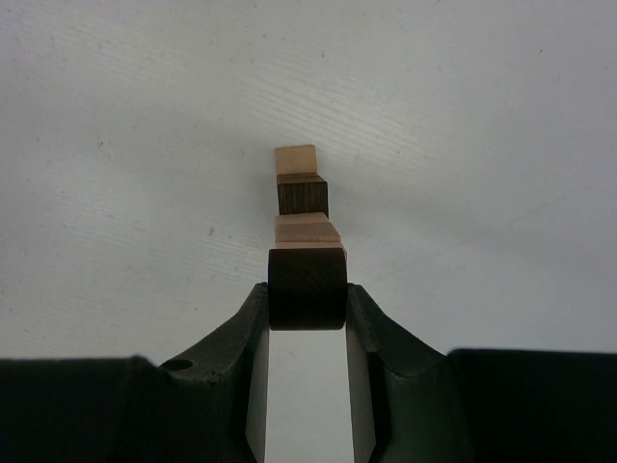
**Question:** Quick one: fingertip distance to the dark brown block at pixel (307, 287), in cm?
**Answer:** 0.8 centimeters

